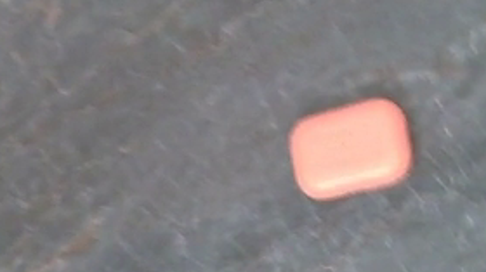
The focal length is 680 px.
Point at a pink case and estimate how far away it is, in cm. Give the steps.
Pixel: (351, 148)
Endpoints: (292, 162), (411, 135)
Size in the image = sqrt((411 - 292)**2 + (162 - 135)**2) = 122 px
Physical size ~ 6.0 cm
Distance = focal length * physical size / size in the image = 680 * 6.0 / 122 = 33.4 cm
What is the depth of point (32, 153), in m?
0.462
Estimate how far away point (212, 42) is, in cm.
40.9
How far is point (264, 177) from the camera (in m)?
0.380
